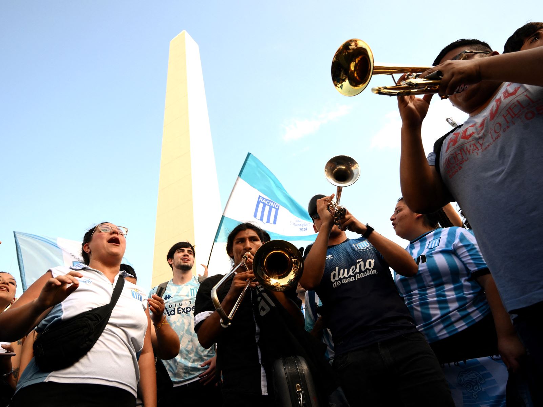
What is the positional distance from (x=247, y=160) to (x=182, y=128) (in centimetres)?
468

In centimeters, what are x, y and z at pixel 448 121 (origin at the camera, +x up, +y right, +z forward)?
(139, 299, 683)

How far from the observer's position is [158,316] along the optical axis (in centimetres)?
285

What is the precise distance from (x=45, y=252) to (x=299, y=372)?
575 centimetres

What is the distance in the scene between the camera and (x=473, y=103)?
75.5 inches

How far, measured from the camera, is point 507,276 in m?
1.54

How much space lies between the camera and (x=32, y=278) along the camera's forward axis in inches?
251

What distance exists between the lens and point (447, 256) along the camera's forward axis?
116 inches

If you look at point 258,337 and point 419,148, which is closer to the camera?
point 419,148

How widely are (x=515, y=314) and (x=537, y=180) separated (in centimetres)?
52

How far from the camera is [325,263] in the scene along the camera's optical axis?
120 inches

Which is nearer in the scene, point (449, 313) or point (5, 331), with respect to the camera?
point (5, 331)

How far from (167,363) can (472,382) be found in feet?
8.27

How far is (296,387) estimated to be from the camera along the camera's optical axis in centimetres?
235

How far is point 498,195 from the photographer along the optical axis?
1.60 m

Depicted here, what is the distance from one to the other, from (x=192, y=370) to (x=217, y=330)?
108 cm

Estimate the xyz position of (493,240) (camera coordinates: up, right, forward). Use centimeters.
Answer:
(-15, 89, 162)

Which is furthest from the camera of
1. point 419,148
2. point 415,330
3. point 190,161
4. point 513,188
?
point 190,161

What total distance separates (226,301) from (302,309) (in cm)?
278

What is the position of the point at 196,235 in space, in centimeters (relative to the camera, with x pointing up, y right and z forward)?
(-78, -180, 988)

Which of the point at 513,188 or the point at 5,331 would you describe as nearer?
the point at 513,188

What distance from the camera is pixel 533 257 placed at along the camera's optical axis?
4.77 feet

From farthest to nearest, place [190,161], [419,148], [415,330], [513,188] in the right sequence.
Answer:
[190,161]
[415,330]
[419,148]
[513,188]
